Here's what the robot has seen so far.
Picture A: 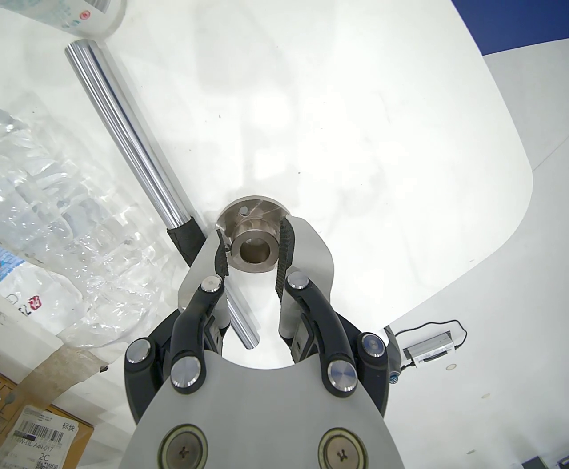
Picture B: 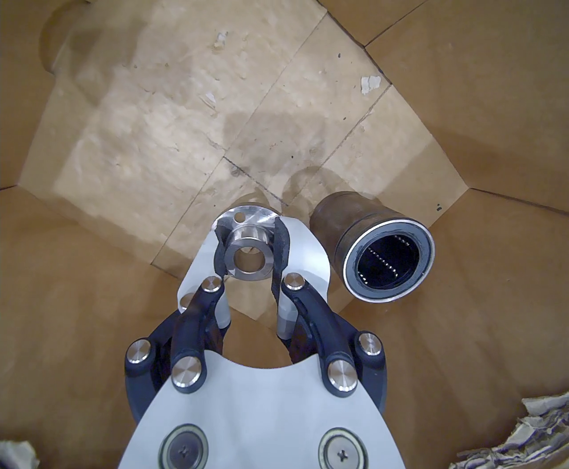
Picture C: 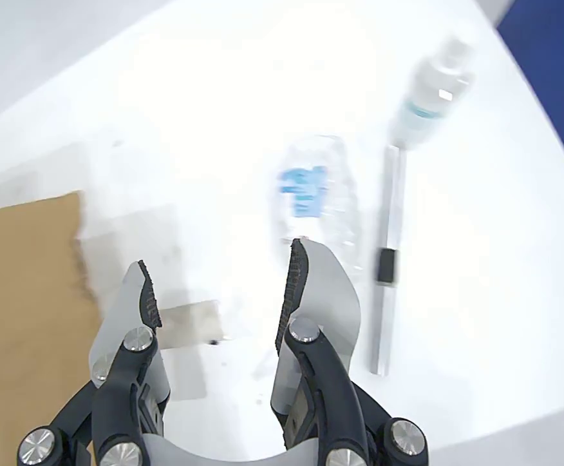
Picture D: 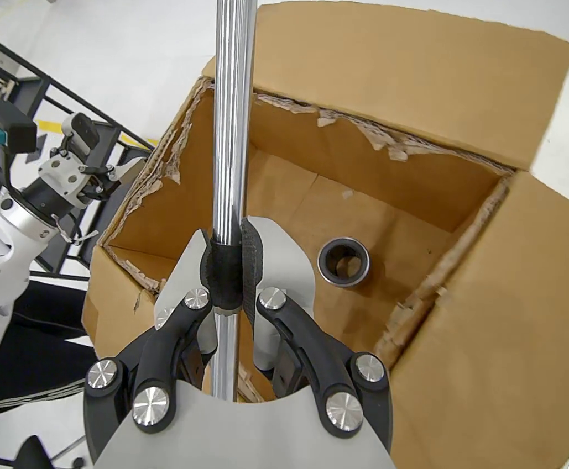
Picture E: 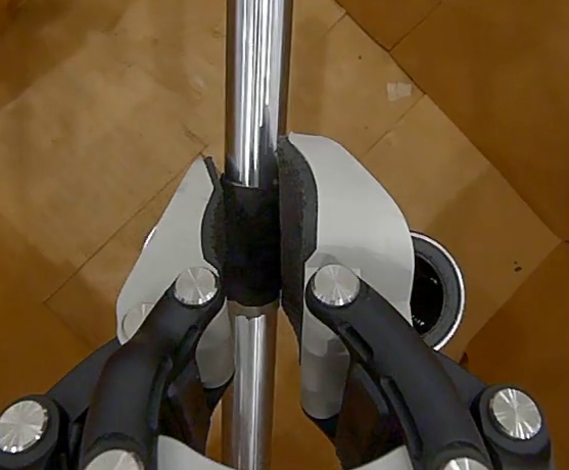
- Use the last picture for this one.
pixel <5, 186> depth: 25.0 cm
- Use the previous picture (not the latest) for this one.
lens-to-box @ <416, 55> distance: 21.1 cm
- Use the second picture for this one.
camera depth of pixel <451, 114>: 13.2 cm
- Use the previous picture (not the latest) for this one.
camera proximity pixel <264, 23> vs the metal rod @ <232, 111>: The metal rod @ <232, 111>
